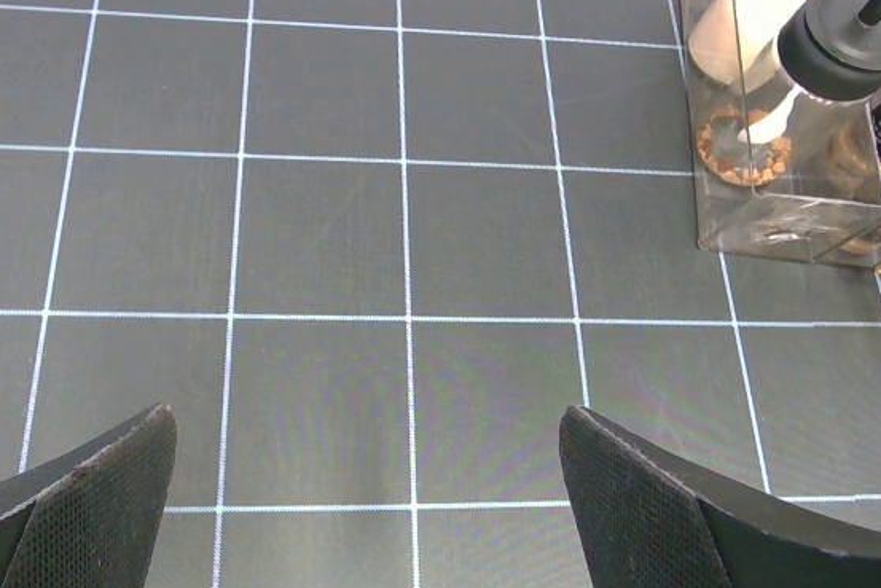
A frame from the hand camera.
Should the hand be moved left or right to match up with the rack at (x=781, y=214)?
Right, no doubt.

Advance the TCP 0.1 meters along its approach direction: would it remain short of the rack at (x=781, y=214)?
yes

